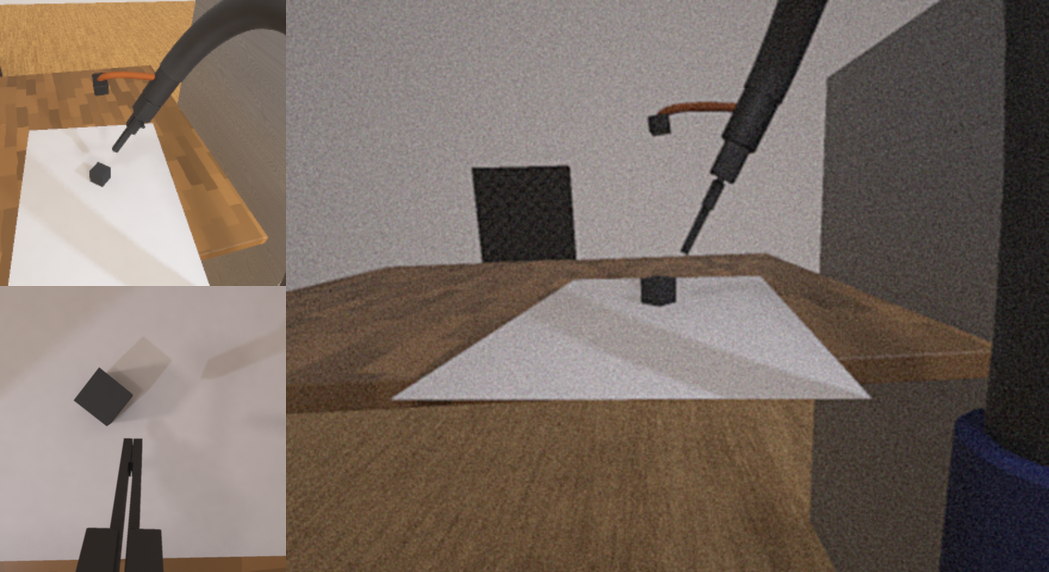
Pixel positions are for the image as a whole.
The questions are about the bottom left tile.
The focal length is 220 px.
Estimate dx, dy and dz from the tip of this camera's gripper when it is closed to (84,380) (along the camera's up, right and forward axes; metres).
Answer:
(0.068, -0.058, 0.067)

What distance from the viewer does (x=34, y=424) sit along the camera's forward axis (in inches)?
9.93

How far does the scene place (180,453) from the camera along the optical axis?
26.0 cm

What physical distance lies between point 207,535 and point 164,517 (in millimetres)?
57

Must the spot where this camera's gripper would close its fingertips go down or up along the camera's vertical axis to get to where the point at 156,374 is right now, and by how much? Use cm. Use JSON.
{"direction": "up", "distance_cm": 7.4}

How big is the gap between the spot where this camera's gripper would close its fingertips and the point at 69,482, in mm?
120

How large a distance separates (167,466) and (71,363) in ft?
0.520

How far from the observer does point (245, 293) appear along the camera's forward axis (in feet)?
0.803

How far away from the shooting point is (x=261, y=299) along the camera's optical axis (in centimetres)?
24.6

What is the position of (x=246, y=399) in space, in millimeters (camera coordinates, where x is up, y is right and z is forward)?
(34, 118, 256)

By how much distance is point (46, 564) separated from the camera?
0.269 meters

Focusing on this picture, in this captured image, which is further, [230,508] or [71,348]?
[230,508]

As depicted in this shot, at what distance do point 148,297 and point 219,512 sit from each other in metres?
0.259

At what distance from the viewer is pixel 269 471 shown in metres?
0.265

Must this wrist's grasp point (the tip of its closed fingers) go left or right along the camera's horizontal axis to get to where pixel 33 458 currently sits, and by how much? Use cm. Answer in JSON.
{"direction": "left", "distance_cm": 11.7}

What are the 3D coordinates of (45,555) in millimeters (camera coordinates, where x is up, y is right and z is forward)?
(-152, -117, 268)

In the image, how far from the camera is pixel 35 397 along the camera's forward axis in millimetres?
249

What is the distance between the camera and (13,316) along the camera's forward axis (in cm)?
24.0

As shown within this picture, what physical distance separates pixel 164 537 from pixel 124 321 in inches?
9.97

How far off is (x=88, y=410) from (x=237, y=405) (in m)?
0.165

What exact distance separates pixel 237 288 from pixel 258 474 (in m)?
0.210

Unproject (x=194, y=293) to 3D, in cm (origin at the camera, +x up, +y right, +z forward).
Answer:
(14.7, 5.5, 24.3)

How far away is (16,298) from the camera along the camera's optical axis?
0.783 feet
